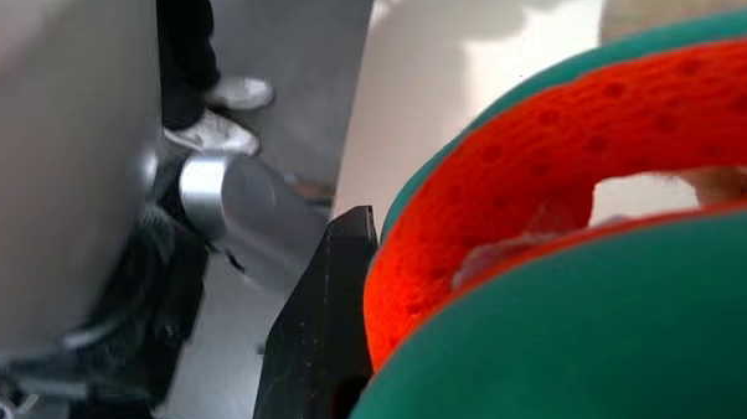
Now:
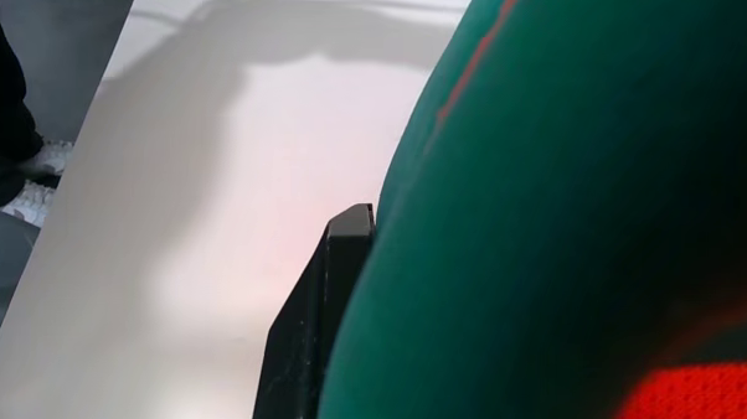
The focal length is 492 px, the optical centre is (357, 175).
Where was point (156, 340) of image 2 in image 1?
hidden
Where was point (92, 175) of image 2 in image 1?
[359, 143]
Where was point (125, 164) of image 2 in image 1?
[385, 136]
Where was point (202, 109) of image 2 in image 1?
[445, 90]
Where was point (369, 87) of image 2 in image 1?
hidden
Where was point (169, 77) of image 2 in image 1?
[411, 56]
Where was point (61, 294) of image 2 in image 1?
hidden
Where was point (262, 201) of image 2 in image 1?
hidden
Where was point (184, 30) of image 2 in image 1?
[419, 8]
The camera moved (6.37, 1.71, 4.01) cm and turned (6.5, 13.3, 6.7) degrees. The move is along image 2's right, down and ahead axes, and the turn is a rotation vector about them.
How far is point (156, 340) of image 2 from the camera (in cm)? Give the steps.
Match in image 1: hidden, so can't triangulate
Estimated depth ~ 18.3 cm
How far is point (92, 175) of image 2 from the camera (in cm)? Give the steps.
Match in image 1: (359, 143)
Lens distortion: small
Corrected for the turn = (359, 143) rotated by (-6.5, -13.3, -6.7) degrees = (242, 206)
Disparity in x = 242 - 92 = 150 px
Pixels from centre = 242 - 357 = -115 px
Depth = (focal length * move right - pixels from centre * move ahead) / disparity = (492 * 6.37 - (-115) * 4.01) / 150 = (3134.04 - (-461.15)) / 150 = 3595.19 / 150 = 24.0 cm
